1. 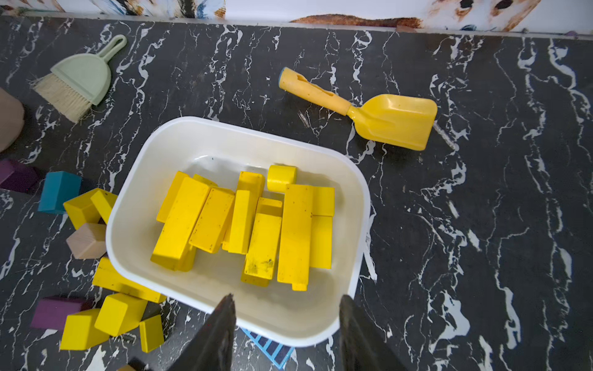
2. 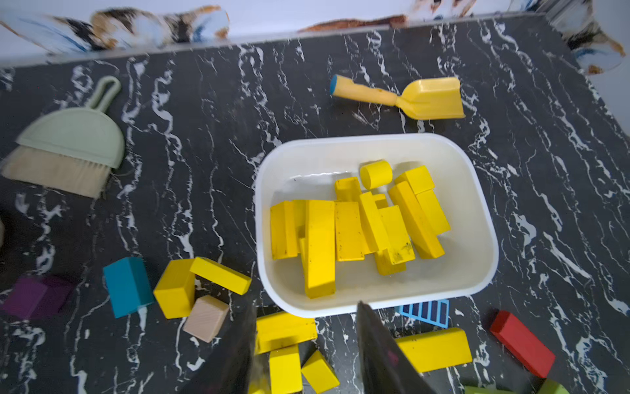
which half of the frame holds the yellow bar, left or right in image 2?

right

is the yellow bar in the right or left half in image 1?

left

